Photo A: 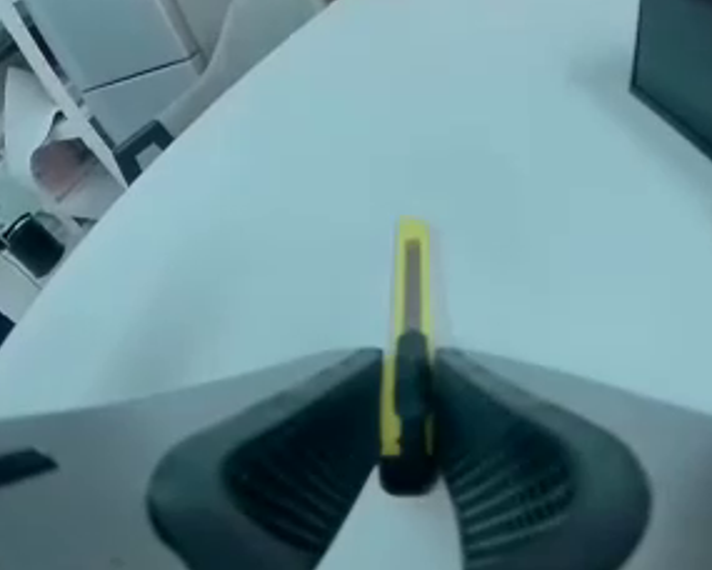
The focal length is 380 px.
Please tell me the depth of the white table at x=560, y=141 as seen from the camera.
The estimated depth of the white table at x=560, y=141 from the camera is 15.8 cm.
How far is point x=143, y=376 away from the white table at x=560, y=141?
As the crow flies, point x=143, y=376 to the white table at x=560, y=141 is 22.1 cm.
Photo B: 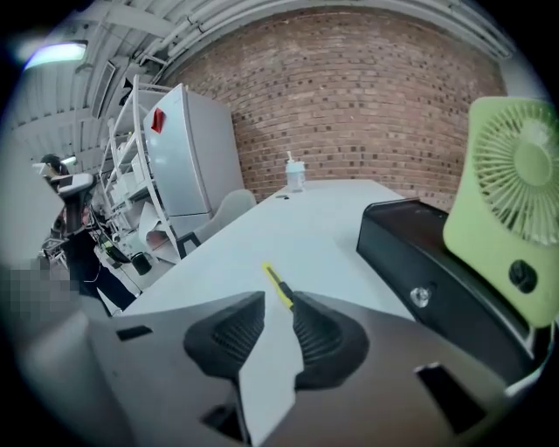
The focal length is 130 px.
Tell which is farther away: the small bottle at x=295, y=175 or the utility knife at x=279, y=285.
Of the pair the small bottle at x=295, y=175 and the utility knife at x=279, y=285, the one farther out is the small bottle.
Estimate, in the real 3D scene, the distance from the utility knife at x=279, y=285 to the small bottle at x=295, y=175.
A string stretched from the utility knife at x=279, y=285 to the small bottle at x=295, y=175 would measure 56.2 cm.
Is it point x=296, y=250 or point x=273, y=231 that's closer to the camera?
Point x=296, y=250 and point x=273, y=231 differ in depth, and the closer of them is point x=296, y=250.
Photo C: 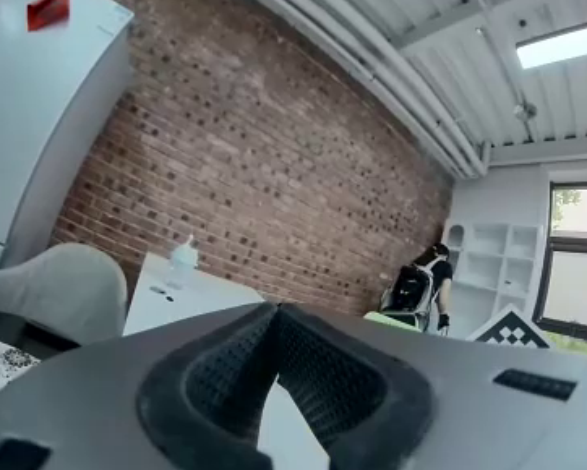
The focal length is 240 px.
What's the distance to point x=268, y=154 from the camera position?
Relative to the camera, point x=268, y=154 sits at a depth of 150.6 cm.
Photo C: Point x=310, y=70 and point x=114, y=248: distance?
Point x=310, y=70 and point x=114, y=248 sit about 176.7 cm from each other.
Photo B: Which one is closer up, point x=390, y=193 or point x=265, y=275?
Between point x=265, y=275 and point x=390, y=193, the nearer to the camera turns out to be point x=265, y=275.
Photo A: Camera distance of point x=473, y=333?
The camera sees point x=473, y=333 at a depth of 12.8 cm.
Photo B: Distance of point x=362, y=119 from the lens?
The depth of point x=362, y=119 is 76.1 cm.
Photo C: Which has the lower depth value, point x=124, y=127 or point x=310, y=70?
For point x=124, y=127 versus point x=310, y=70, closer to the camera is point x=124, y=127.
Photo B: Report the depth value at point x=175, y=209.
The distance from the camera to point x=175, y=209 is 86.5 cm.
